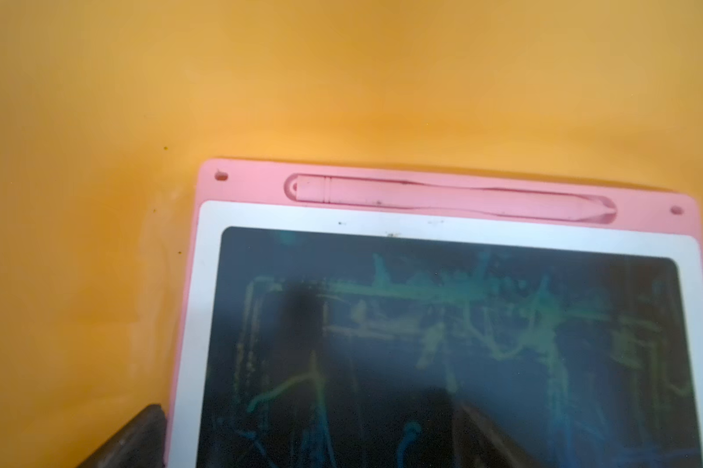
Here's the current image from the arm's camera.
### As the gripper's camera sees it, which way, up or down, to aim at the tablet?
Up

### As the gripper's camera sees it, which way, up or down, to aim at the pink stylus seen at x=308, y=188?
Up

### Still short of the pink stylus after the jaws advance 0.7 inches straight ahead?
Yes

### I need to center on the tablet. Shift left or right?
Right

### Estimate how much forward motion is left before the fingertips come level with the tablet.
0.7 inches

